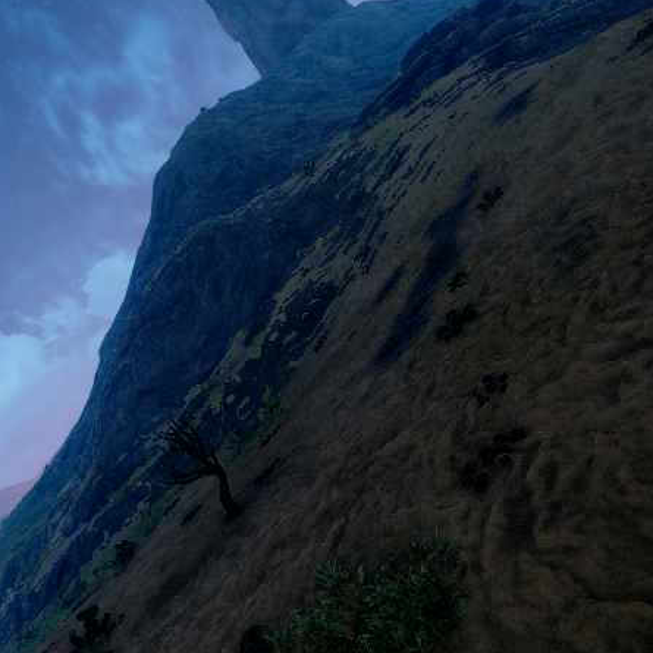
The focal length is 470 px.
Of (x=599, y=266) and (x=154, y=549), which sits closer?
(x=599, y=266)

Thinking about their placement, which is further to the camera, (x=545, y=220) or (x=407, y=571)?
(x=545, y=220)

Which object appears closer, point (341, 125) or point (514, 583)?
point (514, 583)

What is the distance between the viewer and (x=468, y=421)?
12.5 ft

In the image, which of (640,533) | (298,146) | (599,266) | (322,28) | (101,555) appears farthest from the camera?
(322,28)

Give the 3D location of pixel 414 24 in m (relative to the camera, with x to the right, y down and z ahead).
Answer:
(11.81, -39.97, 65.51)

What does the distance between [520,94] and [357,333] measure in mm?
7659

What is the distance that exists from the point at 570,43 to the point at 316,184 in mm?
11785

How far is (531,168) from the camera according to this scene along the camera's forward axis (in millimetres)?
8795

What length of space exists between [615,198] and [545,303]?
1.68 meters

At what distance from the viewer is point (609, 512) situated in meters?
2.04

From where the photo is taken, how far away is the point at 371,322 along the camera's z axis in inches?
429

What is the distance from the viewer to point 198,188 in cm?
4041

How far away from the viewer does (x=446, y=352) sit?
5819 millimetres

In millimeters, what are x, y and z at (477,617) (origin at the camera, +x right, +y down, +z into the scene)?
(715, 1378, 2105)

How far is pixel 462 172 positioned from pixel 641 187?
7557mm

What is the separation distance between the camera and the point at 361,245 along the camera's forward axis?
54.8 feet

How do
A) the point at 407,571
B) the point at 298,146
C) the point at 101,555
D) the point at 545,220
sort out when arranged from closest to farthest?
the point at 407,571 → the point at 545,220 → the point at 101,555 → the point at 298,146

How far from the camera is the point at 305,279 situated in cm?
1902

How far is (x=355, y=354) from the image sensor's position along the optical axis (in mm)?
10171

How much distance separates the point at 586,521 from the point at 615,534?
6.6 inches

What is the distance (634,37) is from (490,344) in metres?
9.25

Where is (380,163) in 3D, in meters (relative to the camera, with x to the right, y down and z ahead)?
(2.15, -6.34, 18.97)
